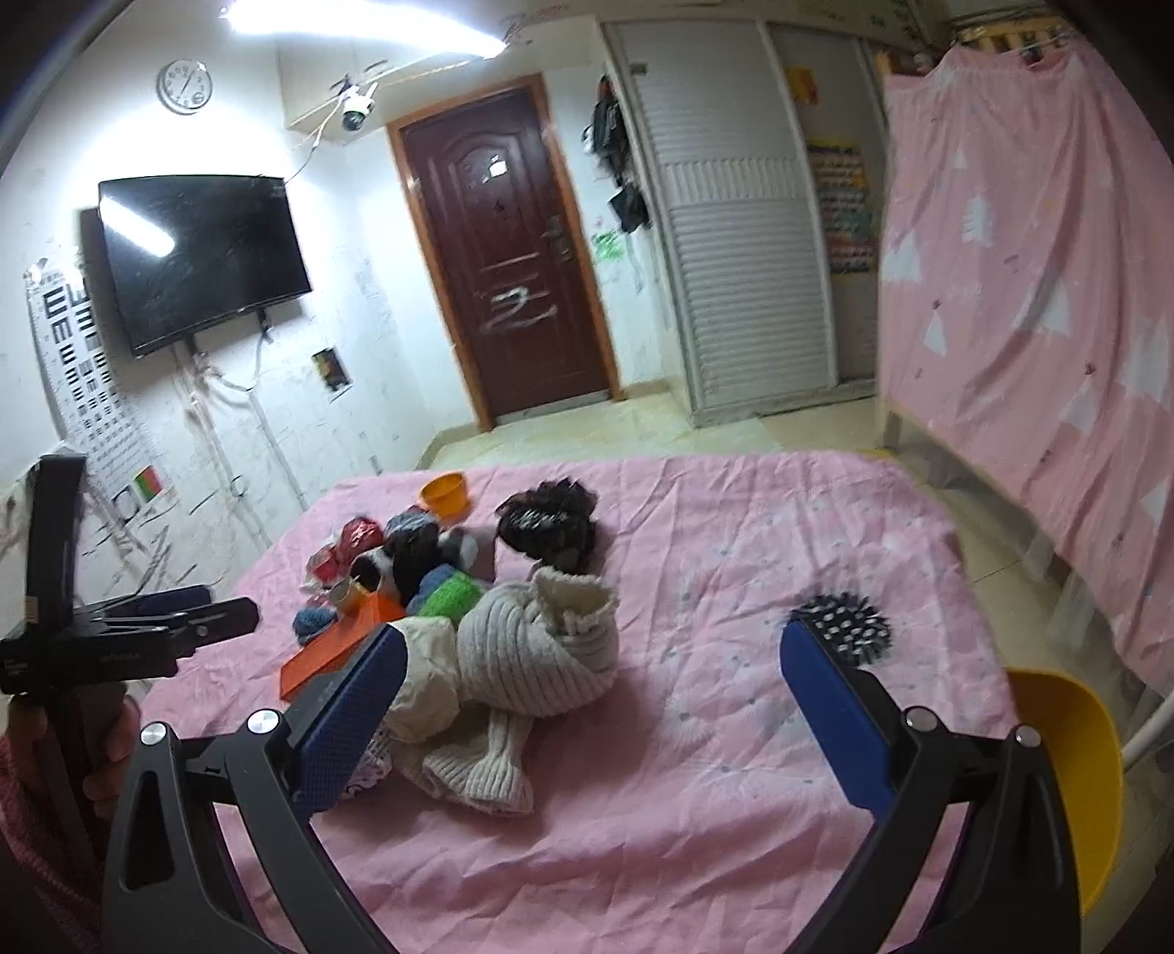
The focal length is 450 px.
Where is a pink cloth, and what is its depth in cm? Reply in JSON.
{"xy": [690, 820], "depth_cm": 11.9}
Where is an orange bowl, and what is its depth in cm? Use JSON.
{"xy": [446, 494], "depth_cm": 34.7}
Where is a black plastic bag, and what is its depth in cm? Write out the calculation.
Location: (548, 525)
Edges: (503, 502), (595, 536)
Size in the image = sqrt((595 - 503)^2 + (536 - 502)^2) = 98 px
True size: about 5.9 cm
Distance = focal length * true size / size in the image = 450 * 5.9 / 98 = 27.1 cm
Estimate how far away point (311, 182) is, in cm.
141.8
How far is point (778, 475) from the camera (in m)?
0.29
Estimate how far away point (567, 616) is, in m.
0.17
